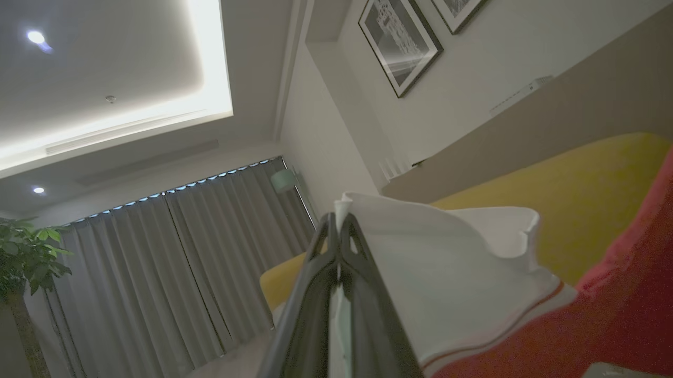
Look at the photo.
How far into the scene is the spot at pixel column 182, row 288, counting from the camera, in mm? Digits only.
2811

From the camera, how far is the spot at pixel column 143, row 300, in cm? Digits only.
267.0

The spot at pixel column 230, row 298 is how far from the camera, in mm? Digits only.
2923

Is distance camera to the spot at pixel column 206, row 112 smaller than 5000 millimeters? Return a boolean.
true

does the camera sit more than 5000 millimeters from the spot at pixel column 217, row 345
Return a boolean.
false

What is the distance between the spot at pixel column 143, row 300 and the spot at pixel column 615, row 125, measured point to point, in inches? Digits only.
145.3

